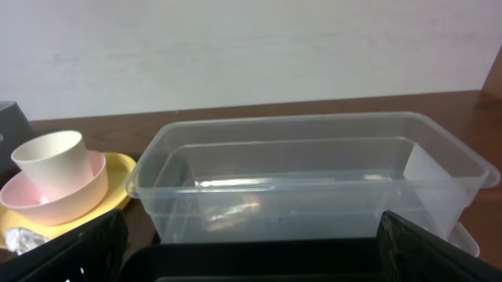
(1) If the hand keeps moving straight where it points, how far until the fingertips are level with the pale pink bowl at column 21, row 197, in centimetres?
Solution: 17.8 centimetres
(2) what's the side-to-side gap from the fingers to the pale pink bowl
Answer in centimetres.
Solution: left 28.0 centimetres
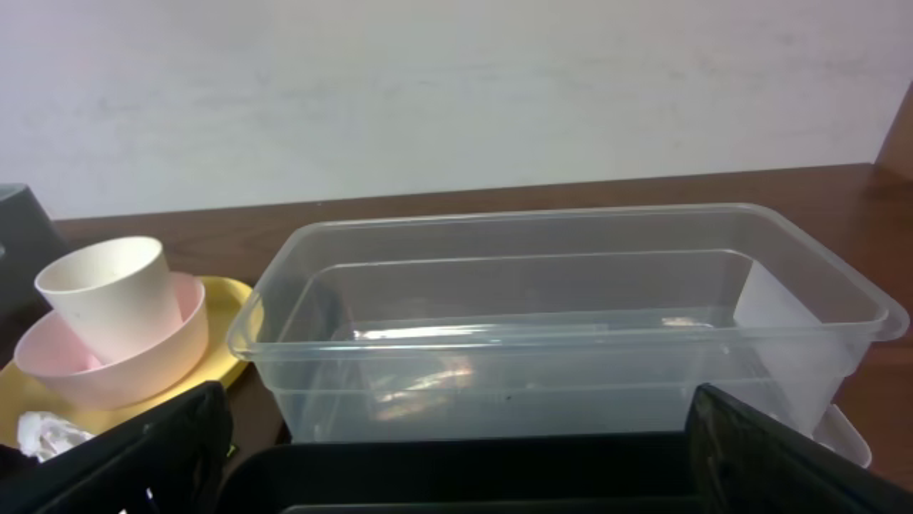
(3) If the hand keeps moving straight where it points, how far until the fingertips are level with the pale pink bowl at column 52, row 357, in centimetres?
Solution: 18.3 centimetres
(4) what's the side-to-side gap from the fingers to the pale pink bowl
Answer in centimetres.
Solution: left 27.6 centimetres
